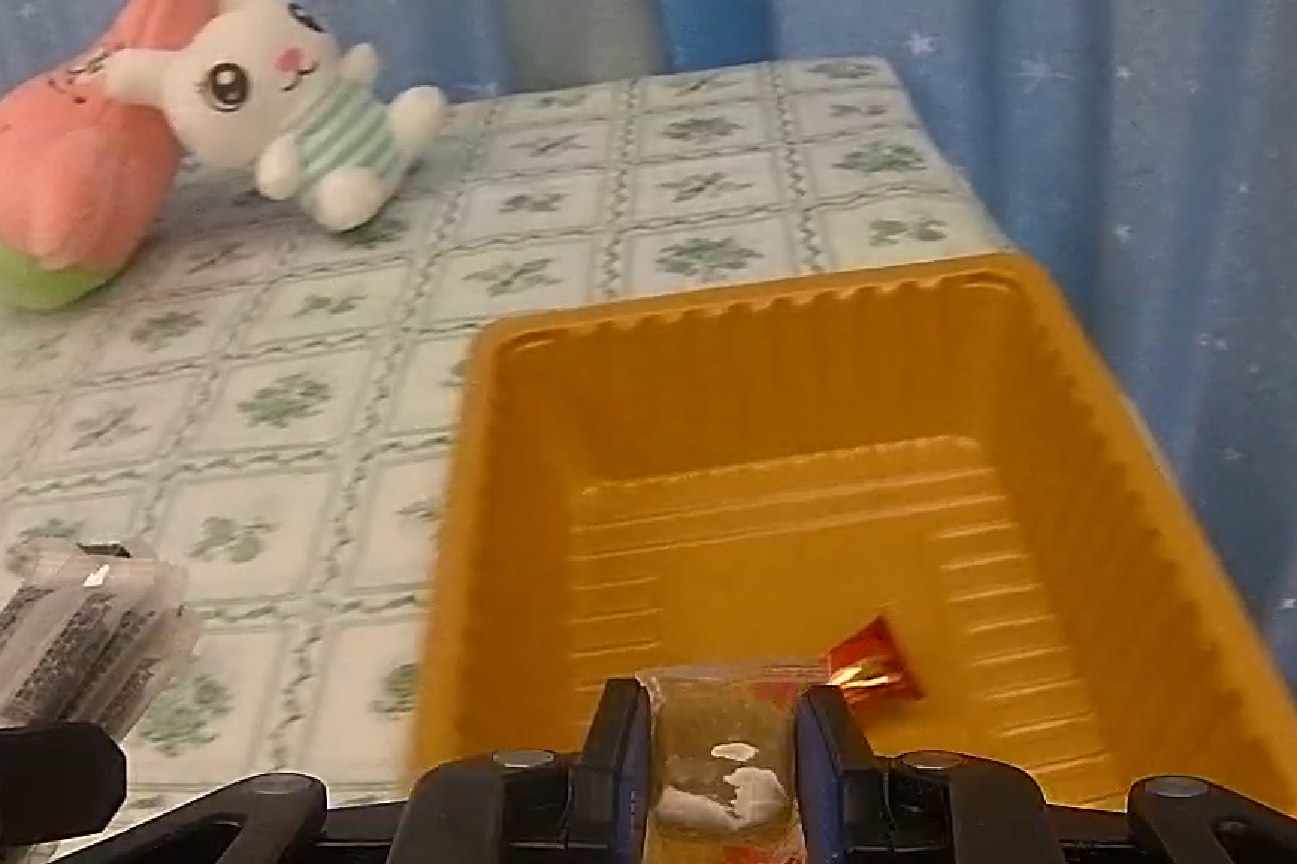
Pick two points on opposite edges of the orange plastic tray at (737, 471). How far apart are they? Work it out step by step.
Physical size ≈ 22.6 cm
Edges: (449, 494), (1208, 546)
Apparent size = √((1208 - 449)² + (546 - 494)²) = 761 px
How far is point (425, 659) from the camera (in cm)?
29.1
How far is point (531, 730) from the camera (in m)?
0.317
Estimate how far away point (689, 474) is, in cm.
43.3
